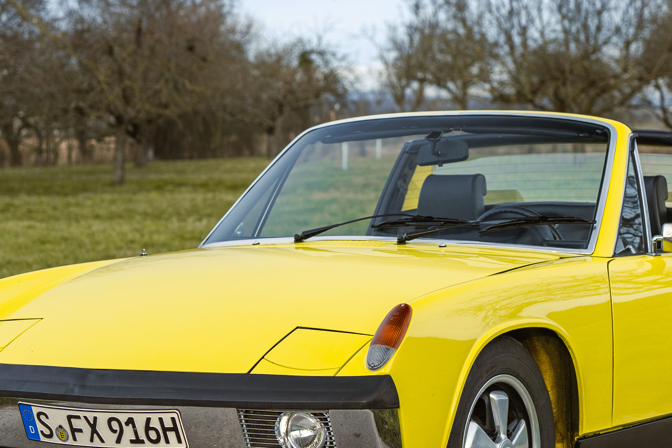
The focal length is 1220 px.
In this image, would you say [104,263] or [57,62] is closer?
[104,263]

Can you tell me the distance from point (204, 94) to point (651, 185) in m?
37.9

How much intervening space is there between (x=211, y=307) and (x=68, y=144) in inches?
2535

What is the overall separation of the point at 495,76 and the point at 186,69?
11844mm

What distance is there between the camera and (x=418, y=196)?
522cm

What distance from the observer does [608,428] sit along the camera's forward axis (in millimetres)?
4224

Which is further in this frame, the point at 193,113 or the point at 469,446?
the point at 193,113

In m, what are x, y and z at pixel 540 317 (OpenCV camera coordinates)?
(0.66, 0.30, 3.91)

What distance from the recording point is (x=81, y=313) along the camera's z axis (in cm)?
402

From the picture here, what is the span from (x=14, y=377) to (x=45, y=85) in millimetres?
40243

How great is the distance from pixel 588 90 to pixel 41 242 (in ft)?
70.1

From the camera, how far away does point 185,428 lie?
3500mm

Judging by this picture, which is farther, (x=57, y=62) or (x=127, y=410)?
(x=57, y=62)

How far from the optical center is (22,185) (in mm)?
39878

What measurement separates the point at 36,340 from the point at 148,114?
4097 cm

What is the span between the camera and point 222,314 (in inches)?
149

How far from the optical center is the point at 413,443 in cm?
345

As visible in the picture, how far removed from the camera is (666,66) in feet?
113

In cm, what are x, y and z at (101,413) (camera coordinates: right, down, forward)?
(-69, 56, 359)

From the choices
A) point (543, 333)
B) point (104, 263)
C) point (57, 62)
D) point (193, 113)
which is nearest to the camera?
point (543, 333)

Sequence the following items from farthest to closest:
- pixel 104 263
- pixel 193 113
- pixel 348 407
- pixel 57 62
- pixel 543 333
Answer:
1. pixel 193 113
2. pixel 57 62
3. pixel 104 263
4. pixel 543 333
5. pixel 348 407

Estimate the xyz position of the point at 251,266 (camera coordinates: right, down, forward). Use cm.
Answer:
(-30, 15, 435)

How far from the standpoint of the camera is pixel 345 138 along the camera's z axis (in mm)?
5572
